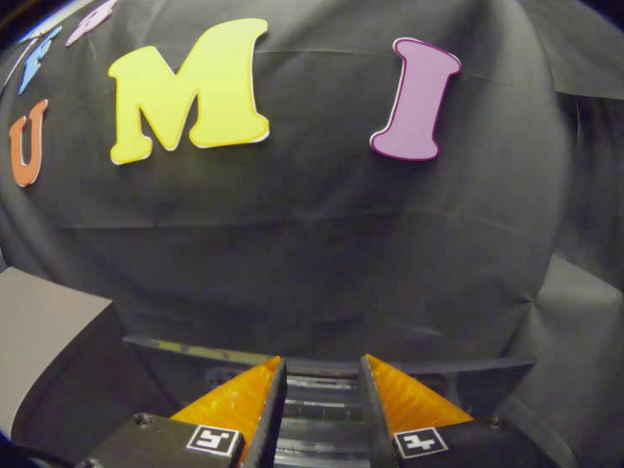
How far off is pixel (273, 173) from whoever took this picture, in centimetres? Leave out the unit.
50.9

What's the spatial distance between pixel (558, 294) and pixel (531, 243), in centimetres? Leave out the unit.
14.6

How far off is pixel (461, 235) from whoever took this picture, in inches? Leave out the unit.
21.7

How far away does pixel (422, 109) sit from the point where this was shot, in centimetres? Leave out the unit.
45.2

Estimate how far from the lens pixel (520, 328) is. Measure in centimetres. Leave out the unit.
46.3

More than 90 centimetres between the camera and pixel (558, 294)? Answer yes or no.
no

